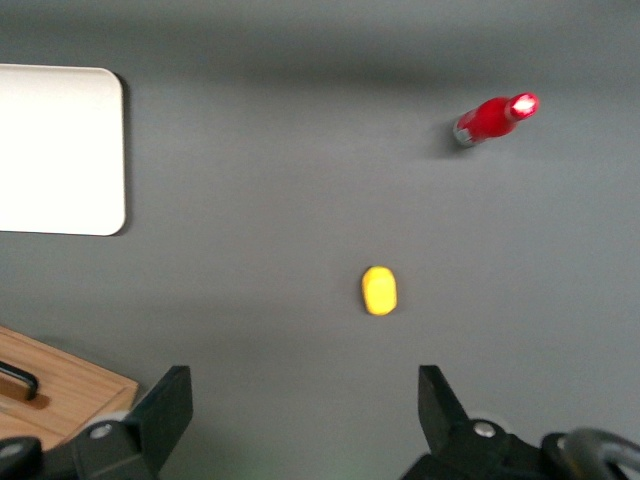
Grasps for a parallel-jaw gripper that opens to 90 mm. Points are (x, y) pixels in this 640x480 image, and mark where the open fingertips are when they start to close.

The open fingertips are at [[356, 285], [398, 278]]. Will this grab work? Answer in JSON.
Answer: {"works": true}

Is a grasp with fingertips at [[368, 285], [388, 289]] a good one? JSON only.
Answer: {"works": false, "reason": "too_narrow"}

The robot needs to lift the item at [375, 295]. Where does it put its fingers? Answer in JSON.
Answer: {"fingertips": [[356, 290], [399, 286]]}

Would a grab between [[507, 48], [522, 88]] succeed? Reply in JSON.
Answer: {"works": false, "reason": "misses"}

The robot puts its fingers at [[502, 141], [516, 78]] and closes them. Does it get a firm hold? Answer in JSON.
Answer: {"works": true}

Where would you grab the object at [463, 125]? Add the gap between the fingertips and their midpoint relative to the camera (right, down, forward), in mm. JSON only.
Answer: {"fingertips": [[500, 93], [514, 132]], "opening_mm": 49, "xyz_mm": [219, -152, 458]}

